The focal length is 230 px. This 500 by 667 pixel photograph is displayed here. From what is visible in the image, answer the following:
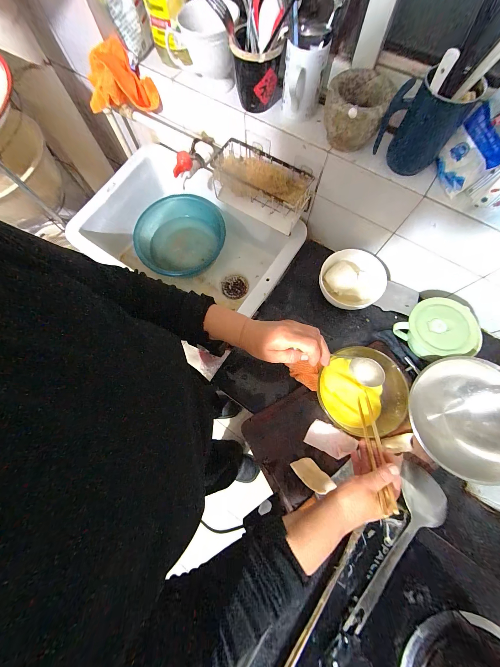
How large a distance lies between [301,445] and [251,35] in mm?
823

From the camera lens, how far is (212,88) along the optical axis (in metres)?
0.517

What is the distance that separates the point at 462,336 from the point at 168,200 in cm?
89.9

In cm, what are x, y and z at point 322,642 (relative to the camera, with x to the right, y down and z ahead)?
(11.7, 49.6, 37.2)

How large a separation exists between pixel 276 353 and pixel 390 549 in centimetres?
40.2

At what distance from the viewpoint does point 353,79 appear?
16.06 inches

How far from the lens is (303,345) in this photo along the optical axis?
1.050ft

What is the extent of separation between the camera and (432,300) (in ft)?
1.673

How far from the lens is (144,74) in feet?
1.854

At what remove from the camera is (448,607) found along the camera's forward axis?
376 mm

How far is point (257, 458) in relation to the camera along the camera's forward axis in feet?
1.706

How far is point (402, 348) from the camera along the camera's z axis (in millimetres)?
569

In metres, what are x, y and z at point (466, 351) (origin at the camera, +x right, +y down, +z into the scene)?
(0.442, 0.036, 0.475)

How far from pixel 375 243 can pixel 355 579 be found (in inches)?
26.66

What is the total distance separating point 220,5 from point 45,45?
66.7 cm

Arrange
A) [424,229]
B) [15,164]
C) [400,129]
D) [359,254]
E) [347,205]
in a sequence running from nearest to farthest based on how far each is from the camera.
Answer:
[400,129]
[424,229]
[347,205]
[359,254]
[15,164]

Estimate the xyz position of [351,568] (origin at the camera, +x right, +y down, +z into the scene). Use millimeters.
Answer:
(172, 398, 393)

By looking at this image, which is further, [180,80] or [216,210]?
[216,210]

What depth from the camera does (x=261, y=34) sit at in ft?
1.456

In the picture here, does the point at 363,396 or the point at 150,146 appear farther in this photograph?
the point at 150,146

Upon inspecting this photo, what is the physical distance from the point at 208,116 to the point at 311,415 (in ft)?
2.454

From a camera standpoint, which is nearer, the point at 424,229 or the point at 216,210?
the point at 424,229

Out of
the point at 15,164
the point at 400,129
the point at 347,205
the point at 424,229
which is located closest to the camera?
the point at 400,129
